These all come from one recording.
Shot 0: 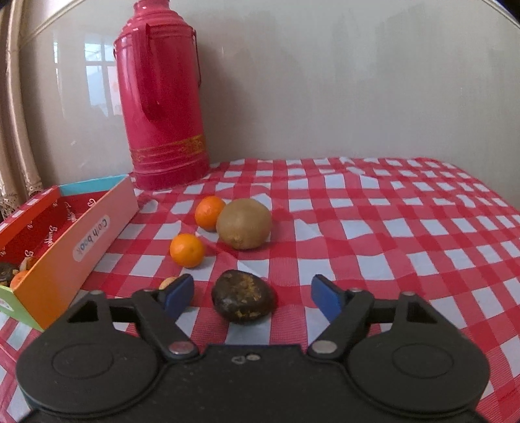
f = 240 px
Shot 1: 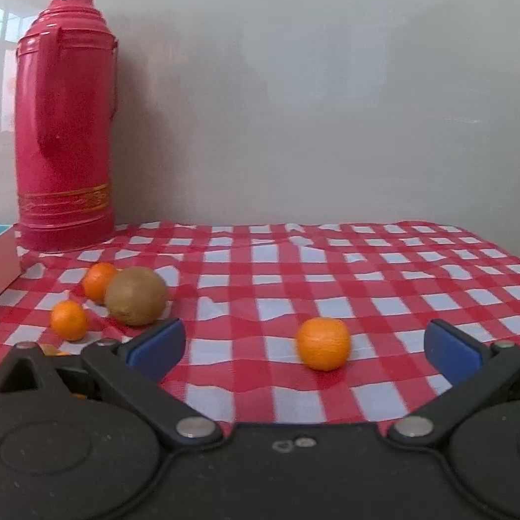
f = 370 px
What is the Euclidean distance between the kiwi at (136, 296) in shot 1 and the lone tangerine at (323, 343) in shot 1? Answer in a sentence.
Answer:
The segment joining the kiwi at (136, 296) in shot 1 and the lone tangerine at (323, 343) in shot 1 has a length of 146 millimeters.
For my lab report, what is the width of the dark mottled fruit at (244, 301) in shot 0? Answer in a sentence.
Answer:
A gripper closing on the dark mottled fruit at (244, 301) in shot 0 needs an opening of about 45 millimeters.
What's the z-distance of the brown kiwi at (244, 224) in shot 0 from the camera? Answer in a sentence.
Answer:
The image puts the brown kiwi at (244, 224) in shot 0 at a depth of 217 millimeters.
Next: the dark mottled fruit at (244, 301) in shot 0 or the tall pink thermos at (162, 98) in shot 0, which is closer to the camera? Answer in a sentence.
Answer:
Checking the dark mottled fruit at (244, 301) in shot 0 against the tall pink thermos at (162, 98) in shot 0, the one with less depth is the dark mottled fruit.
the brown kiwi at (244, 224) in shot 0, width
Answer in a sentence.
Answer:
The physical width of the brown kiwi at (244, 224) in shot 0 comes out to 54 millimeters.
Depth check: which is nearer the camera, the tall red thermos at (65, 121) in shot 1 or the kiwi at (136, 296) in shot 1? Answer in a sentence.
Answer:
Comparing how far the tall red thermos at (65, 121) in shot 1 and the kiwi at (136, 296) in shot 1 are from the camera, the nearer is the kiwi.
